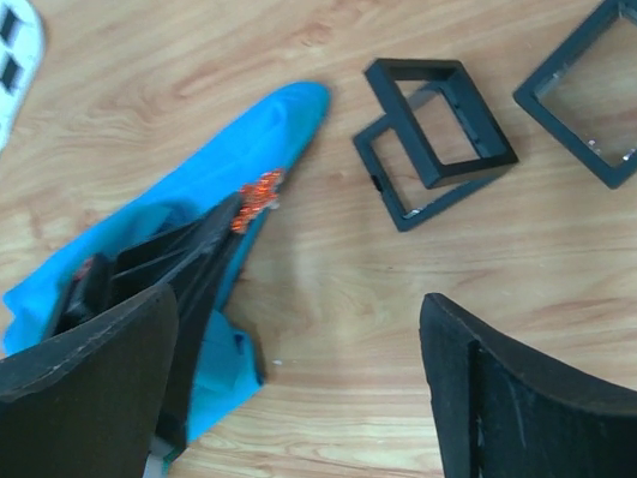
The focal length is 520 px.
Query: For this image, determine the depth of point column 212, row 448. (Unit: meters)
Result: about 0.413 meters
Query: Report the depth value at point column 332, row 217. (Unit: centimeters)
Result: about 34.7 centimeters
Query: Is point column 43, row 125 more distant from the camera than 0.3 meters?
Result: yes
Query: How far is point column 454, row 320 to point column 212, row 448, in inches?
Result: about 13.9 inches
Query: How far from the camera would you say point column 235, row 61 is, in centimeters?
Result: about 38.8 centimeters
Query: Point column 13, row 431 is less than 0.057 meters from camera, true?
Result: no
